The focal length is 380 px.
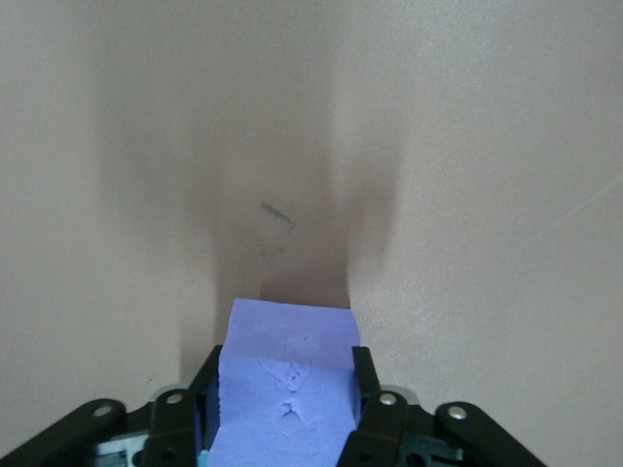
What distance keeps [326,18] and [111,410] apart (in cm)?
17.0

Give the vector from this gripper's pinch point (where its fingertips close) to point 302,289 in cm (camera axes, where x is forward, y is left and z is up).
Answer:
(3.0, -0.4, 3.6)

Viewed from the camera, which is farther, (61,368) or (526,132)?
(61,368)

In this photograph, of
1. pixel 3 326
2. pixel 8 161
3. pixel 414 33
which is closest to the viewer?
pixel 414 33

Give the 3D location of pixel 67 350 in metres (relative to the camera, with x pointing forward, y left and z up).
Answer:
(0.210, 0.138, -0.063)

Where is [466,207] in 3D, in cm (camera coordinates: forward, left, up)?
(18.0, -7.3, 1.4)

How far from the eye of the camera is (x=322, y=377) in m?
0.135

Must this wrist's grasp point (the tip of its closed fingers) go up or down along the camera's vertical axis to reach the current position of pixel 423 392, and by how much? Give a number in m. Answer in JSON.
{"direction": "down", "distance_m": 0.021}

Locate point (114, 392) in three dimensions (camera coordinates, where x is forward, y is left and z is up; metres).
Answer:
(0.214, 0.115, -0.089)

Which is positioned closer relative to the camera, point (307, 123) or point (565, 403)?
point (307, 123)

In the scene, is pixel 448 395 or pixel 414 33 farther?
pixel 448 395

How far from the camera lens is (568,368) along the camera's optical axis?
7.67 inches

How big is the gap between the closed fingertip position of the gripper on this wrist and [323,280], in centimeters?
5.1

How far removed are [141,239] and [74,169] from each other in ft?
0.155

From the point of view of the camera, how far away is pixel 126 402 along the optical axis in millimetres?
215

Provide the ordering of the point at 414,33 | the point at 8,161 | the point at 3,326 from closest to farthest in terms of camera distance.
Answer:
the point at 414,33
the point at 8,161
the point at 3,326

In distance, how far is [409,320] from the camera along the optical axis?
0.638ft

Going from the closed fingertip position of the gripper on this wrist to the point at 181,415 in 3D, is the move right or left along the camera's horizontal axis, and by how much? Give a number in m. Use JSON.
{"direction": "left", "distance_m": 0.027}

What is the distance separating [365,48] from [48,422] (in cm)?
27.0

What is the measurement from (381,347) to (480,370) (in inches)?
2.12

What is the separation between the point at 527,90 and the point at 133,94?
181 mm

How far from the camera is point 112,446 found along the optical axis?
10.3cm

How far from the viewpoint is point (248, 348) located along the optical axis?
5.43 inches

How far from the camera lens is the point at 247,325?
6.07 inches

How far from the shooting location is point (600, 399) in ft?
0.648

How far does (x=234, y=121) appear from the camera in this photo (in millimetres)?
178

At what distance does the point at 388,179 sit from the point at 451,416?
0.355ft
